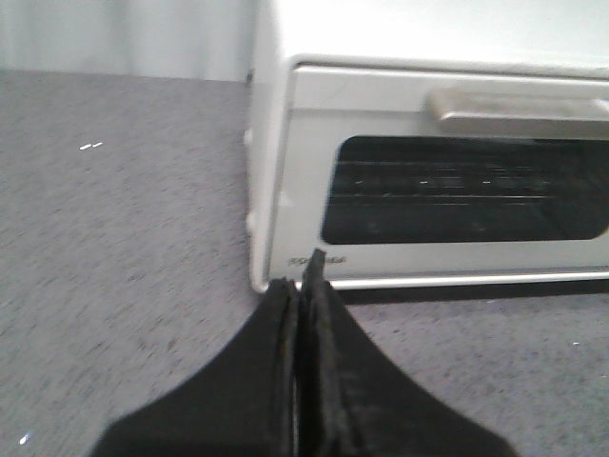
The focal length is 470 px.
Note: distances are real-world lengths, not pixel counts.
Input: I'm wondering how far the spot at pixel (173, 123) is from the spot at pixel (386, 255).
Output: 13.4in
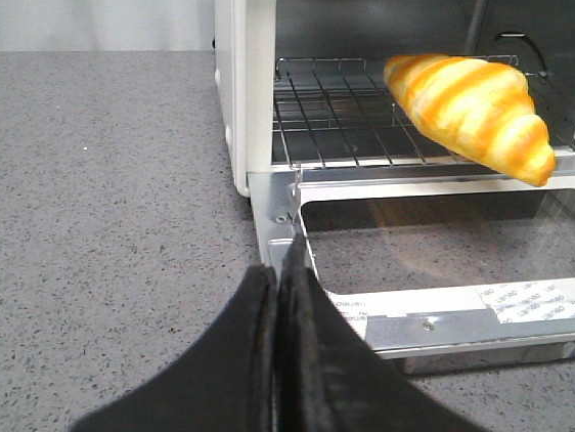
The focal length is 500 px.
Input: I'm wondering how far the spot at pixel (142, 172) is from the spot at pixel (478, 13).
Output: 15.6in
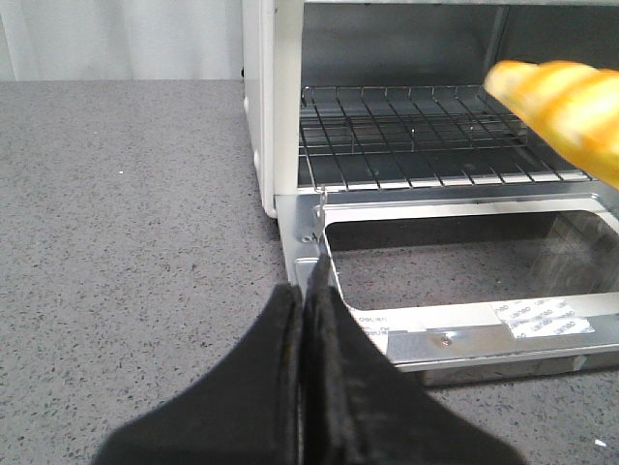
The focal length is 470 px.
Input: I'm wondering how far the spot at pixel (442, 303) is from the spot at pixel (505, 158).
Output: 7.7in
